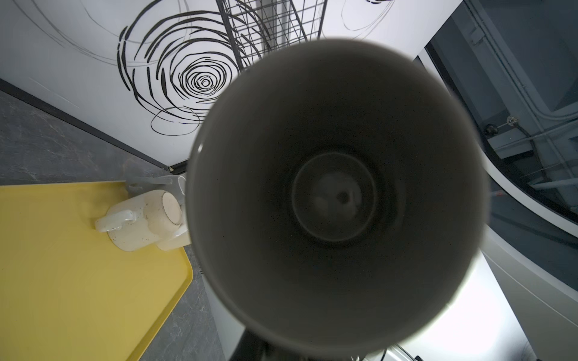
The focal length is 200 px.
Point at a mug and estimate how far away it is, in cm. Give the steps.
Position in the image: (143, 221)
Edges: (131, 198), (146, 245)
Span in the image = sqrt((146 - 131)**2 + (245 - 198)**2) = 49 px
True span ~ 8.4 cm
Distance from the camera = focal length * true span / span in the image = 200 * 8.4 / 49 = 34.3 cm
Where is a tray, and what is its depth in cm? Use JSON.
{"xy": [89, 298], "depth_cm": 27.9}
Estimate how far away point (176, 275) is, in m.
0.496
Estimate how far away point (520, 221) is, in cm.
188.8
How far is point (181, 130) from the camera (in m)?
0.573
